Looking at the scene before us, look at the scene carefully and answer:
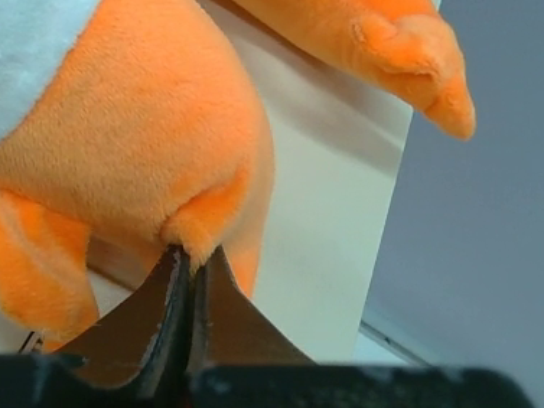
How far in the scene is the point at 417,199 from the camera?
554mm

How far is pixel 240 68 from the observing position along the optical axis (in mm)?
139

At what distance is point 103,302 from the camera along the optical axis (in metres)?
0.15

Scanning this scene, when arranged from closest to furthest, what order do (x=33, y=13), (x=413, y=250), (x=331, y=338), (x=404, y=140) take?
1. (x=33, y=13)
2. (x=331, y=338)
3. (x=404, y=140)
4. (x=413, y=250)

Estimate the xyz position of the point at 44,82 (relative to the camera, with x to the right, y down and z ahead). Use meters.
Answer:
(-0.046, -0.024, 0.110)

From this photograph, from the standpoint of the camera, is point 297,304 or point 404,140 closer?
point 297,304

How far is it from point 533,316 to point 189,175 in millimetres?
597

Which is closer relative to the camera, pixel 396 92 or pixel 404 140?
pixel 396 92

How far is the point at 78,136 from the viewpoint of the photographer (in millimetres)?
117

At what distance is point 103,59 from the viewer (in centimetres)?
11.4

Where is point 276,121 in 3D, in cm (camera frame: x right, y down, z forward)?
(0.1, -3.1, 21.5)

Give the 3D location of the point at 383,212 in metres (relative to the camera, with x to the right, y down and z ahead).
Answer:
(0.041, 0.003, 0.219)

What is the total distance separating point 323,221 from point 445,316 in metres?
0.54

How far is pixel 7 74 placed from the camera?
10.4 centimetres

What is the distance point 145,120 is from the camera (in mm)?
121

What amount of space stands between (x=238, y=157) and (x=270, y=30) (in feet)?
0.38

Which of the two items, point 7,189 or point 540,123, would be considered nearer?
point 7,189

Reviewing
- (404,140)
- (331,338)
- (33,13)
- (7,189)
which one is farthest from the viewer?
(404,140)

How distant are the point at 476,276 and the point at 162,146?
21.61 inches

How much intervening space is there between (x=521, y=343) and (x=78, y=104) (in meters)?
0.68

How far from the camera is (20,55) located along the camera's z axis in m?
0.10

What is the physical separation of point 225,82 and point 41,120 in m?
0.04

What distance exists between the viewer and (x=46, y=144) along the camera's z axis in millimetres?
116
